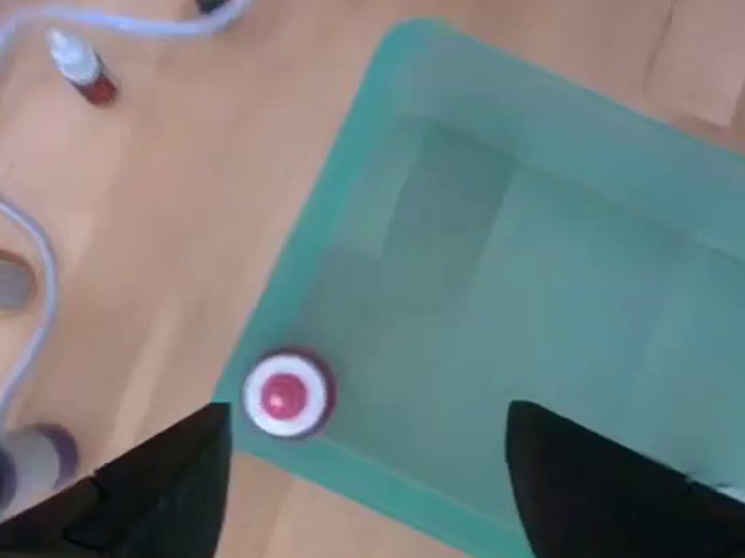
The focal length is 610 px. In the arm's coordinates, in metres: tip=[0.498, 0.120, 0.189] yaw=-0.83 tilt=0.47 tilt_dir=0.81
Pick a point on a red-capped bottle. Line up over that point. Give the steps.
Red-capped bottle: at (286, 394)
Spot straight below the gripper: (356, 414)
Error right in the image ≈ -0.024 m
Error up in the image ≈ 0.009 m
Image right, in the arm's axes = (cos(yaw), sin(yaw)) = (cos(-0.83), sin(-0.83)) = (0.675, -0.738)
Image up, in the arm's axes = (-sin(yaw), cos(yaw)) = (0.738, 0.675)
Move = error right × image right + error up × image up = -0.024 × (0.675, -0.738) + 0.009 × (0.738, 0.675) = (-0.010, 0.024) m
New position = tip + move = (0.498, 0.120) + (-0.010, 0.024) = (0.488, 0.144) m
Length of the move = √((-0.010)² + 0.024²) = 0.026 m
Already lined up (within 0.02 m)? 0.026 ≥ 0.02, so no
